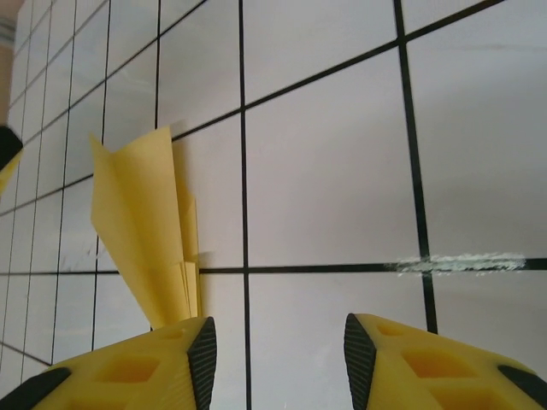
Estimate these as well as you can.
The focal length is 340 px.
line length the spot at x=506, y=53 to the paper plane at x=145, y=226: 23.2 cm
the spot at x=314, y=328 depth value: 16.4 cm
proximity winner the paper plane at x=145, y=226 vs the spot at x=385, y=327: the spot at x=385, y=327
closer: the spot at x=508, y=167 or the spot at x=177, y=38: the spot at x=508, y=167
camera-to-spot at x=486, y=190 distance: 12.4 cm
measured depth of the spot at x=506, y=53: 12.4 cm
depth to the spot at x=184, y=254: 22.9 cm
